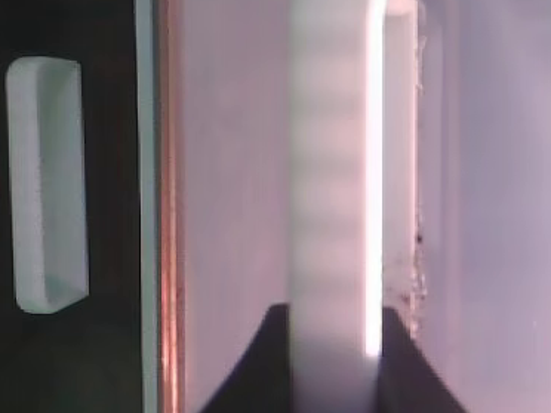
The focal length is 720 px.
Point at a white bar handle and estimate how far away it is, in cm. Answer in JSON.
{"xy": [45, 119], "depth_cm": 28.7}
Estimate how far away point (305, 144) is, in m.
0.10
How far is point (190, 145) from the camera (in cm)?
30.0
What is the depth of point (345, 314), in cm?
9.5
